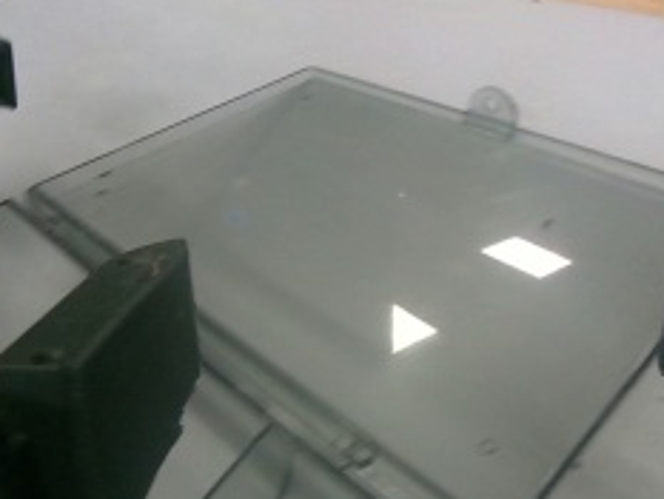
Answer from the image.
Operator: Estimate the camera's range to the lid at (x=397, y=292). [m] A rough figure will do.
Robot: Somewhere near 0.19 meters.
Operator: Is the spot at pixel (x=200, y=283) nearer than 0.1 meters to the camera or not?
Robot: nope
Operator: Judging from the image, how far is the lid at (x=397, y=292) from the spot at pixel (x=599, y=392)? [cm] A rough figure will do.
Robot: That's roughly 7 centimeters.
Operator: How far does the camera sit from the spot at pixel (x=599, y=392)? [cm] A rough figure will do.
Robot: That's 15 centimeters.
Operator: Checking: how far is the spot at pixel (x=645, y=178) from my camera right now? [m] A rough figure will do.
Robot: 0.18 meters.
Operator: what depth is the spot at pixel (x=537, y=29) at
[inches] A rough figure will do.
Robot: Close to 10 inches.
